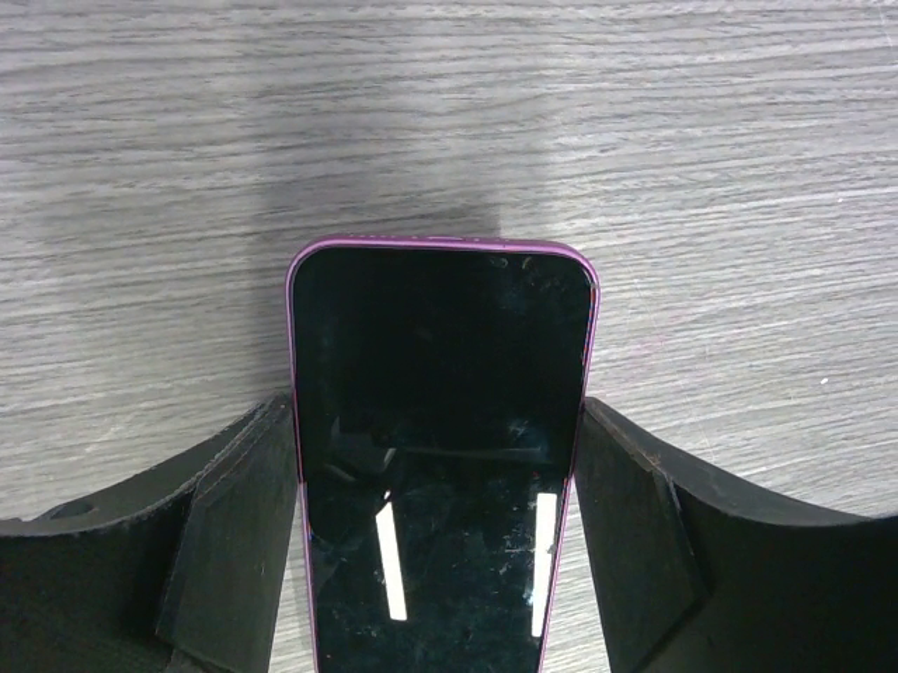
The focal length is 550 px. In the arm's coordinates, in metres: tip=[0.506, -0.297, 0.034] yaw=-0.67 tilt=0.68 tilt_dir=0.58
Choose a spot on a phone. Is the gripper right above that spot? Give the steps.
Phone: pixel (441, 349)
Going straight down, the gripper lands at: (437, 406)
Gap right in the picture: about -0.004 m
Gap up in the picture: about 0.021 m
Picture right, in the arm's axes = (cos(yaw), sin(yaw)) = (cos(-0.67), sin(-0.67)) = (0.784, -0.621)
Picture up, in the arm's axes = (-sin(yaw), cos(yaw)) = (0.621, 0.784)
Move = gap right * picture right + gap up * picture up = -0.004 * (0.784, -0.621) + 0.021 * (0.621, 0.784) = (0.010, 0.019) m
Goal = tip + move = (0.506, -0.297) + (0.010, 0.019) = (0.516, -0.278) m
Distance to move = sqrt(0.010^2 + 0.019^2) = 0.021 m
Lined up (within 0.02 m)? 0.021 >= 0.02, so no
